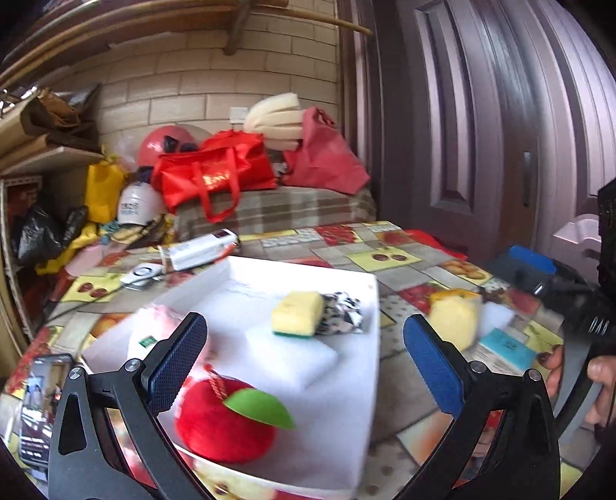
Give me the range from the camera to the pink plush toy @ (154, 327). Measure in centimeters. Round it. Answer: Depth: 17 cm.
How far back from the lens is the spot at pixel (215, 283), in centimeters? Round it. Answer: About 36 cm.
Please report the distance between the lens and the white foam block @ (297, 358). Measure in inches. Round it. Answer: Around 8 in.
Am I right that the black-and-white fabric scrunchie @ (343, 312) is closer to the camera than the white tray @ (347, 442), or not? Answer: no
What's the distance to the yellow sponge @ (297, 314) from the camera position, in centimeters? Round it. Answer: Depth: 22 cm.
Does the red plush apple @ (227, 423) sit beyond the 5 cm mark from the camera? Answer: yes
